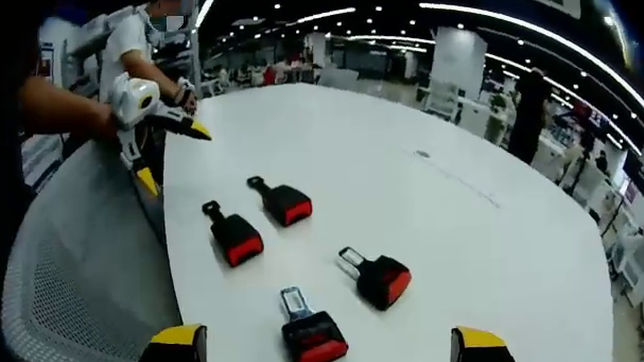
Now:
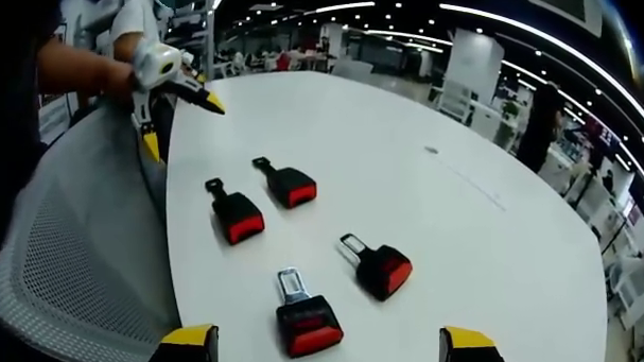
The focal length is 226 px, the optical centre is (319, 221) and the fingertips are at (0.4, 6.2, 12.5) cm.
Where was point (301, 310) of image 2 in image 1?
[306, 326]
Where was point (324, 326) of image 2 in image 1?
[329, 340]
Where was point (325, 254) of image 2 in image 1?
[324, 269]
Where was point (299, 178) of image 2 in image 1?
[294, 196]
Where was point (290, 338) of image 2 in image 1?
[297, 353]
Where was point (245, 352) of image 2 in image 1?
out of view
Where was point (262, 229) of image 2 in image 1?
[261, 250]
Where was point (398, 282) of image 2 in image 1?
[398, 292]
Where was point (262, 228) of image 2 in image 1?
[261, 249]
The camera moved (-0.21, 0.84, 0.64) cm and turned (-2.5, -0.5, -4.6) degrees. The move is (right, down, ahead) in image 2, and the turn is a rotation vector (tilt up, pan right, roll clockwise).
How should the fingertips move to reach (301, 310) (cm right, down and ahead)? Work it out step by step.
Same point in image 1: (306, 326)
Lens distortion: small
Without the rotation = (306, 326) rotated by (2.5, 0.5, 4.6) degrees = (300, 313)
Parallax in y = 313 − 310 = 3 px, too small to triangulate
Estimated depth ≈ 18.2 cm
Right of the camera ≈ -1.5 cm
Down from the camera ≈ 7.6 cm
From the fingertips = (right, down, depth) − fingertips = (-1.5, 7.6, 18.2) − (0.4, 6.2, 12.5) = (-1.9, 1.4, 5.7) cm
Between the fingers? no
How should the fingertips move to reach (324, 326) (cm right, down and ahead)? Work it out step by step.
Same point in image 1: (329, 340)
Lens distortion: small
Without the rotation = (329, 340) rotated by (2.5, 0.5, 4.6) degrees = (322, 328)
Parallax in x = 322 − 324 = -2 px, too small to triangulate
Estimated depth ≈ 17.4 cm
Right of the camera ≈ 0.4 cm
Down from the camera ≈ 8.8 cm
From the fingertips = (right, down, depth) − fingertips = (0.4, 8.8, 17.4) − (0.4, 6.2, 12.5) = (0.0, 2.6, 4.9) cm
Between the fingers? no
